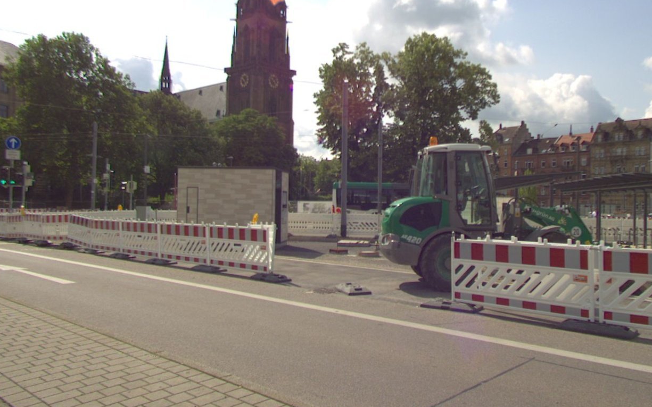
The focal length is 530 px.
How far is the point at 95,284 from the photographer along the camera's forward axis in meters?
10.0

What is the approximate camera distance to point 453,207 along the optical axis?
816 centimetres

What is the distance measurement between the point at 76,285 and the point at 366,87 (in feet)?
193

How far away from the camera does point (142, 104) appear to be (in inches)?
2806

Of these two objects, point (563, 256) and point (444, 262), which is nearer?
point (563, 256)

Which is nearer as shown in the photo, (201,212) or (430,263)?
(430,263)

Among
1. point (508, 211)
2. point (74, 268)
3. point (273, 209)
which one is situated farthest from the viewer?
point (273, 209)

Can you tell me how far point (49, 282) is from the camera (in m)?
10.1

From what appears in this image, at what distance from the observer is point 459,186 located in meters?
9.79

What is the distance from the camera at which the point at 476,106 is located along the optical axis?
56.6 m

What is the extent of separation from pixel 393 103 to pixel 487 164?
55.8m

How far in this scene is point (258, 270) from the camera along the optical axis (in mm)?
11410

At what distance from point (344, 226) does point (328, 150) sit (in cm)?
3642

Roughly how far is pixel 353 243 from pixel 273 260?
36.8 ft

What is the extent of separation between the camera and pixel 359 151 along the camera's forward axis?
2237 inches

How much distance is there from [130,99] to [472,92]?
129ft

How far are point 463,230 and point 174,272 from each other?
665cm

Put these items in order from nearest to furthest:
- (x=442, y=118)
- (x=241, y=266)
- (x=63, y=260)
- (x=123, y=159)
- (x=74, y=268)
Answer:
(x=241, y=266), (x=74, y=268), (x=63, y=260), (x=442, y=118), (x=123, y=159)

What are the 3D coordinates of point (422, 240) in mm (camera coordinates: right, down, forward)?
(1790, 676, 9768)

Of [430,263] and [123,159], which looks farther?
[123,159]

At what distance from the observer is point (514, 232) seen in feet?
33.2

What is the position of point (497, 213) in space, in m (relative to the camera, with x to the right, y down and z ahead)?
(3.22, 0.18, 9.81)

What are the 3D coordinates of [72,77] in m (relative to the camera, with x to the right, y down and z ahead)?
(-30.02, -14.54, 63.98)
